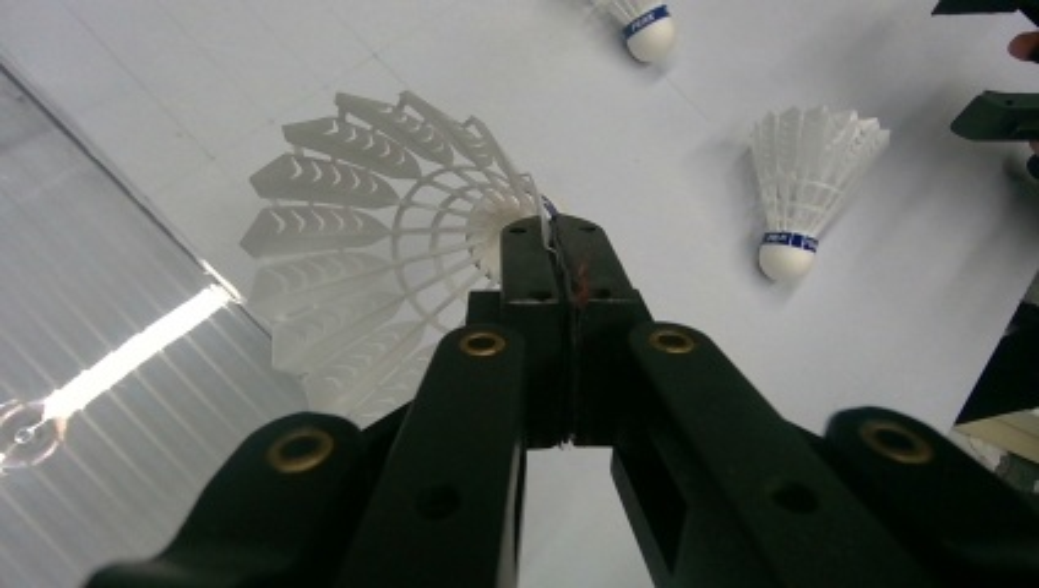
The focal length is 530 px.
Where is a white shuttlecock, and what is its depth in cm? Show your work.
Pixel: (817, 145)
Edges: (752, 155), (839, 209)
Apparent span = √((839 - 752)² + (209 - 155)²) = 102 px
True span ≈ 5.0 cm
Distance = focal length × true span / apparent span = 530 × 5.0 / 102 = 26.0 cm
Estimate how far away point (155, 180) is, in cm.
21.8
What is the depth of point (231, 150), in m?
0.229
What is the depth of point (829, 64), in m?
0.333
